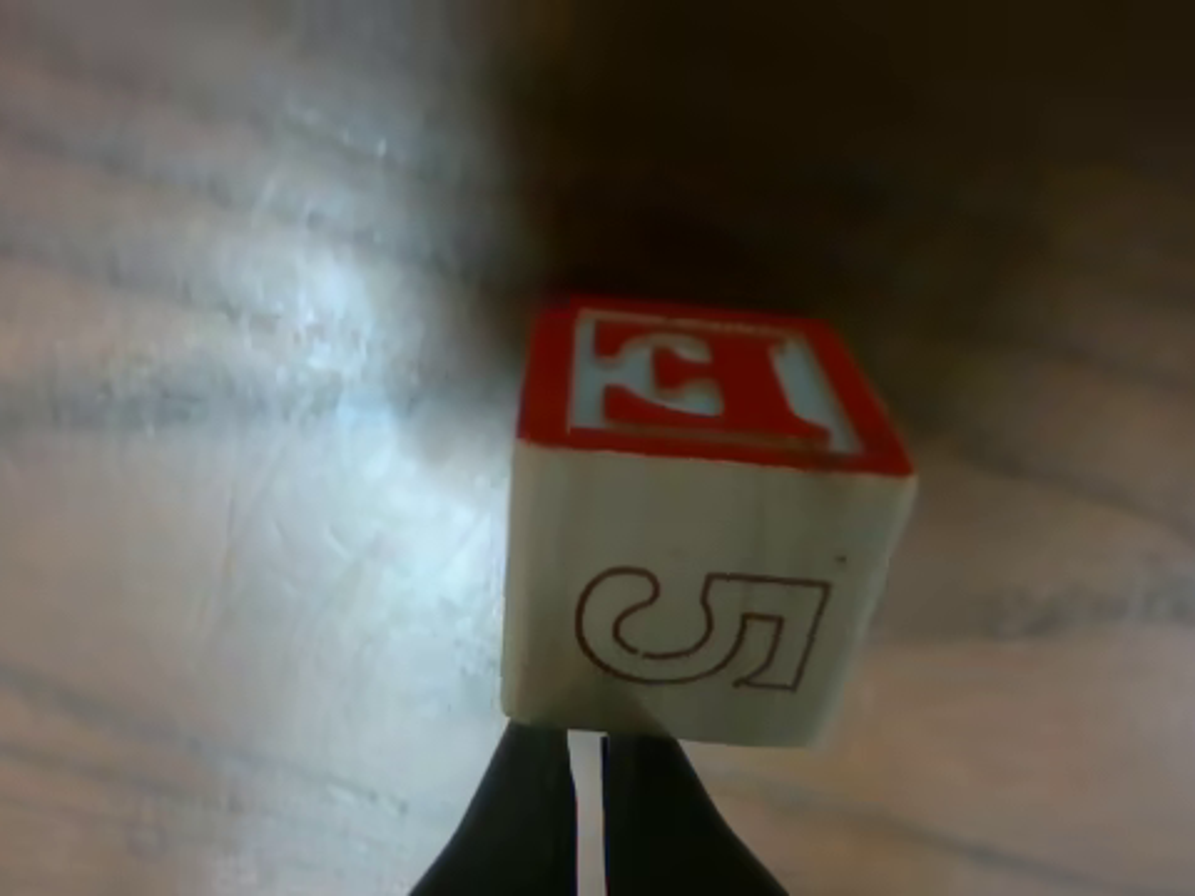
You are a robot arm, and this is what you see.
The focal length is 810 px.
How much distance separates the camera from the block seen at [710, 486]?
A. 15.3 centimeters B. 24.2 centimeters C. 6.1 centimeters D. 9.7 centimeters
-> C.
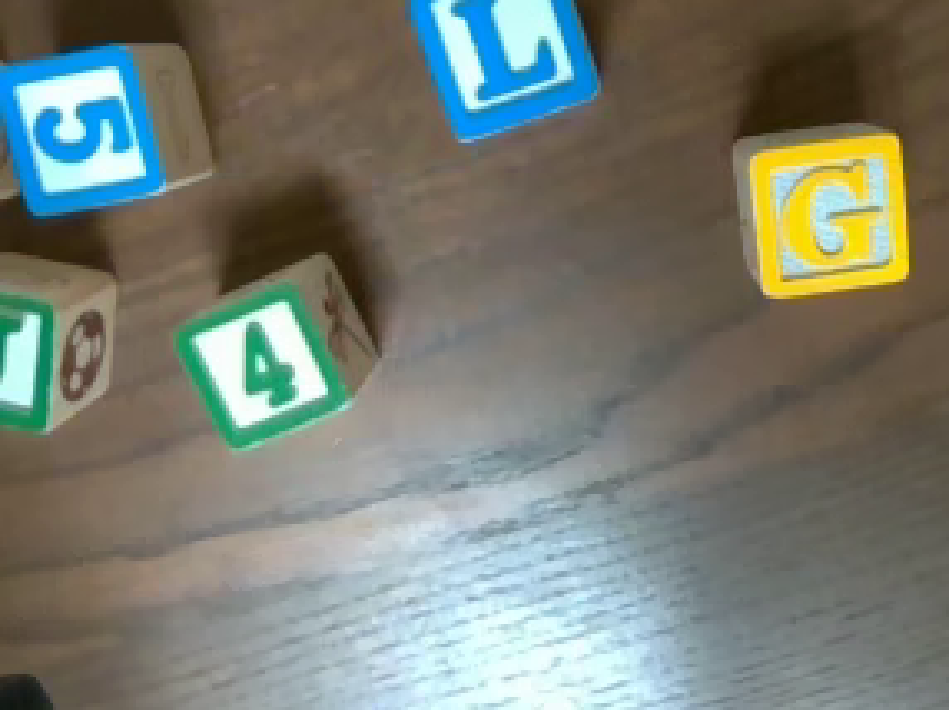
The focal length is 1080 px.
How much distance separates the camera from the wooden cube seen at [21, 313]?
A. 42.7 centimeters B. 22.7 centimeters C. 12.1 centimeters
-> B.
